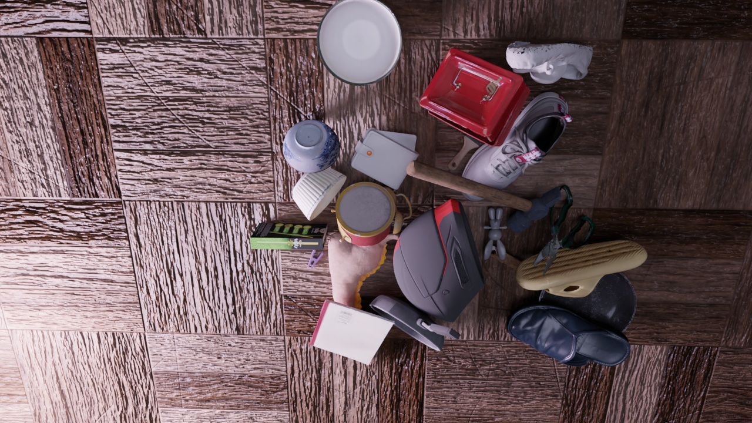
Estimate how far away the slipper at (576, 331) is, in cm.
114.5
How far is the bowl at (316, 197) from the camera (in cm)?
107.9
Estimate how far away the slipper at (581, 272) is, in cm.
109.2
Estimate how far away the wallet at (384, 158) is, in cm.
107.8
